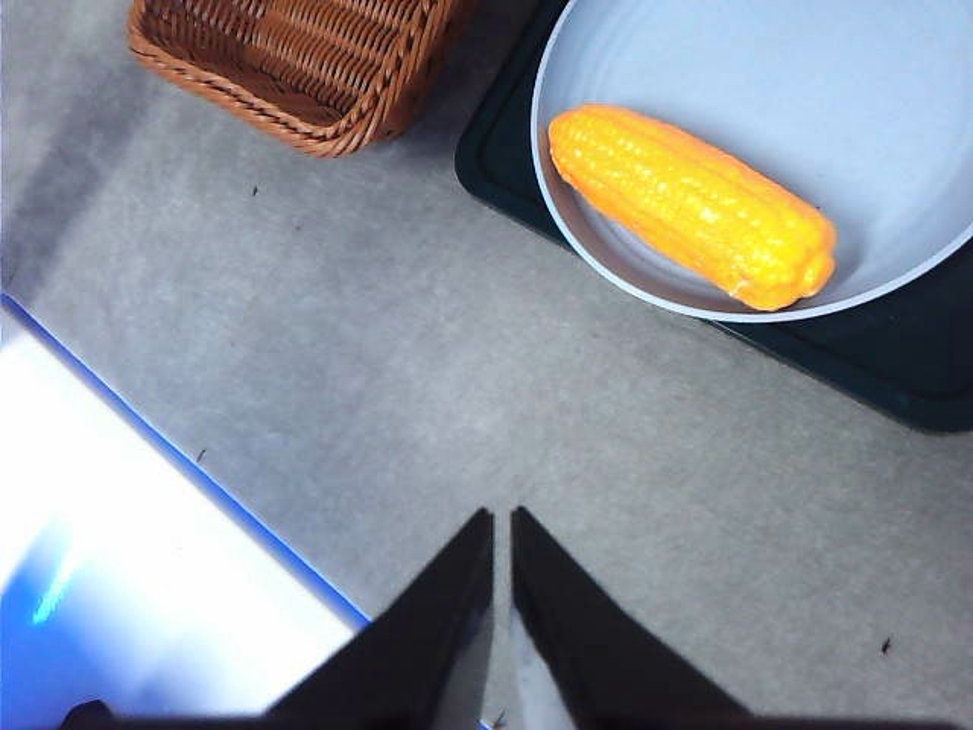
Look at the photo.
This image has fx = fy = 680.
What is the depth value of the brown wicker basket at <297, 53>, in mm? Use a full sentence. The depth of the brown wicker basket at <297, 53> is 411 millimeters.
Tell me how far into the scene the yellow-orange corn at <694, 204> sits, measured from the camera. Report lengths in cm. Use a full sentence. The estimated depth of the yellow-orange corn at <694, 204> from the camera is 26.7 centimeters.
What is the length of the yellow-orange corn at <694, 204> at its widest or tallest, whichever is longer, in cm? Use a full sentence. Along its longest axis, the yellow-orange corn at <694, 204> measures 13.4 centimeters.
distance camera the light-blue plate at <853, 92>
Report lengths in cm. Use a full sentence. The depth of the light-blue plate at <853, 92> is 29.1 centimeters.
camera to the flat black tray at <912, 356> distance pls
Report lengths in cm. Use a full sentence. The range from the camera to the flat black tray at <912, 356> is 26.8 centimeters.
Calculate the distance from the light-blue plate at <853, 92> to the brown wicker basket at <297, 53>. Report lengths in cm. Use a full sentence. The vector from the light-blue plate at <853, 92> to the brown wicker basket at <297, 53> has a length of 30.4 centimeters.
